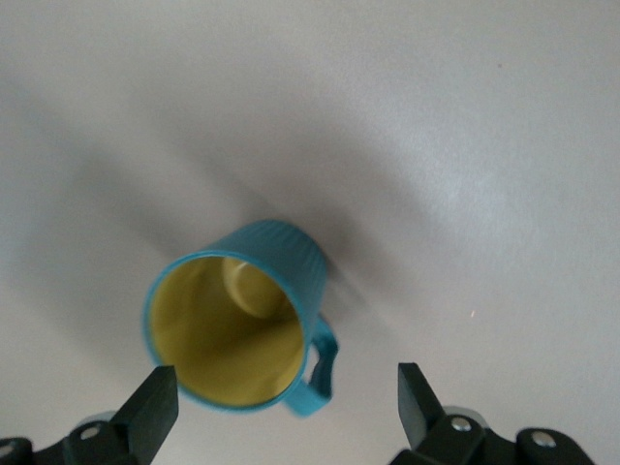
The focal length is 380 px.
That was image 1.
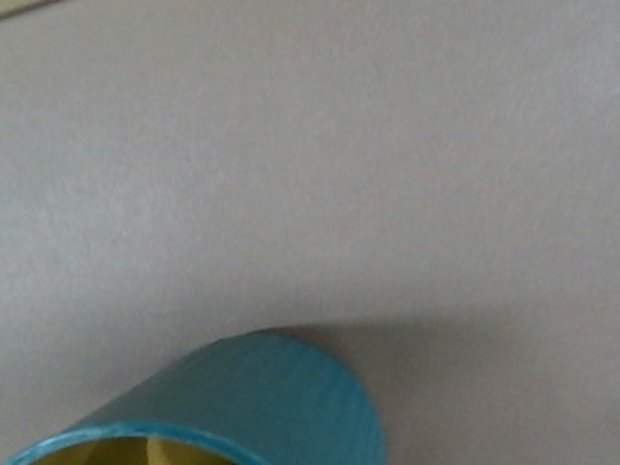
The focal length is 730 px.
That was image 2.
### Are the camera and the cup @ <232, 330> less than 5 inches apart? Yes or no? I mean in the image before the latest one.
no

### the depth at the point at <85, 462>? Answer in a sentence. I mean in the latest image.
As far as I can tell, the point at <85, 462> is 7.5 inches from the camera.

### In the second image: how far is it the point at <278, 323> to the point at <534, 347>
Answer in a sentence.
The point at <278, 323> and the point at <534, 347> sit about 3.0 inches from each other.

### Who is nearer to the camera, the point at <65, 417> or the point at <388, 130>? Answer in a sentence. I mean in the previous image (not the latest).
When the point at <65, 417> and the point at <388, 130> are compared by distance to the camera, the closer is the point at <388, 130>.

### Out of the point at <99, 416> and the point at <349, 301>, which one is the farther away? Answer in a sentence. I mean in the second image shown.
Of the point at <99, 416> and the point at <349, 301>, the more distant from the viewpoint is the point at <349, 301>.

